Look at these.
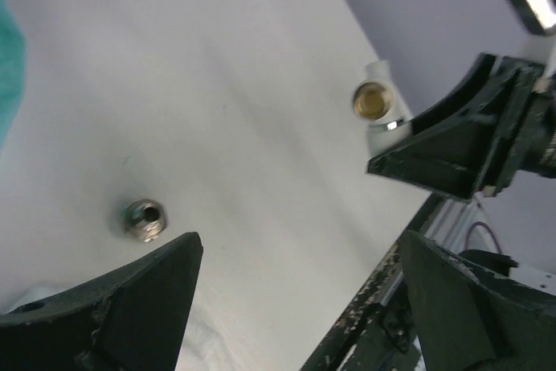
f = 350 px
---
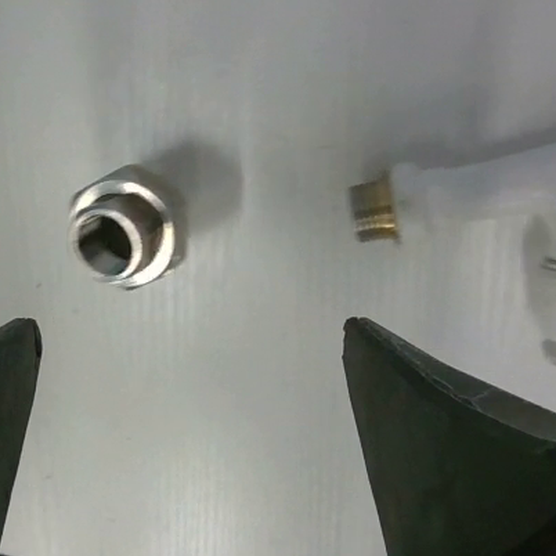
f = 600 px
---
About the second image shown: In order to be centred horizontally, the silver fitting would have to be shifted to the right.
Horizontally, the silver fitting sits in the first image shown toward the left.
